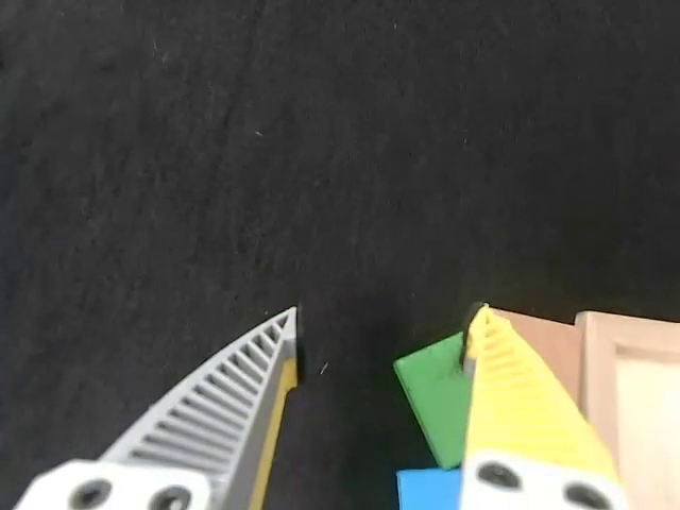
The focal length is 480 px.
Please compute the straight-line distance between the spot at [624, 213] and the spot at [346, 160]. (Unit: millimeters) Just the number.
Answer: 104
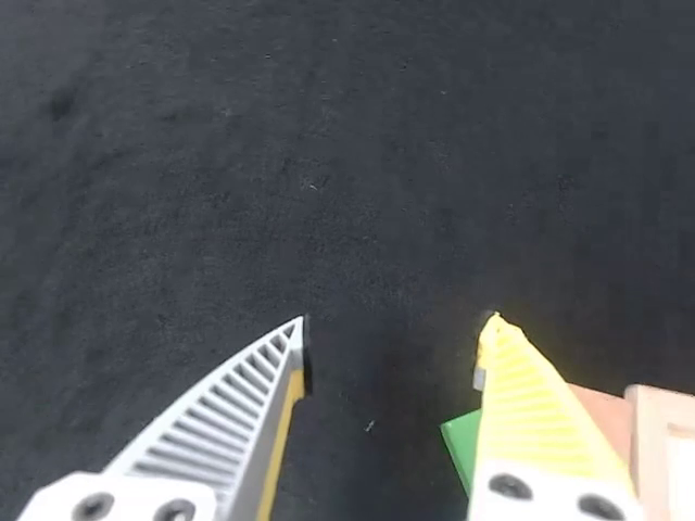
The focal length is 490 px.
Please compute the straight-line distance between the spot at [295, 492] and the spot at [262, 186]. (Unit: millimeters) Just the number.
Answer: 110
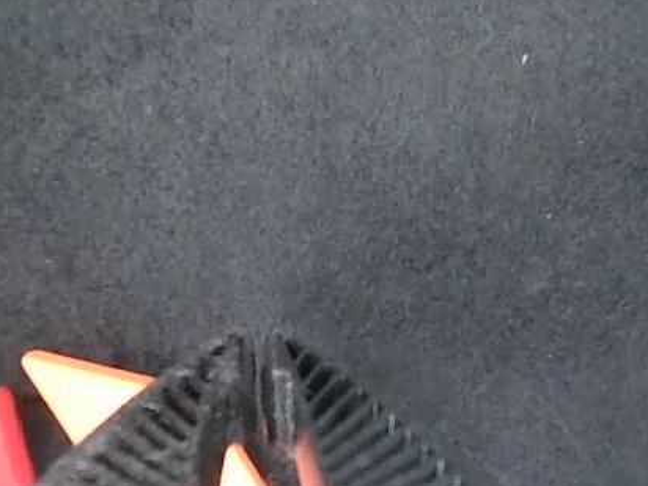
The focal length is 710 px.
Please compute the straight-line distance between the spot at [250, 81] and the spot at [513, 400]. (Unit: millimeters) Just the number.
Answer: 82
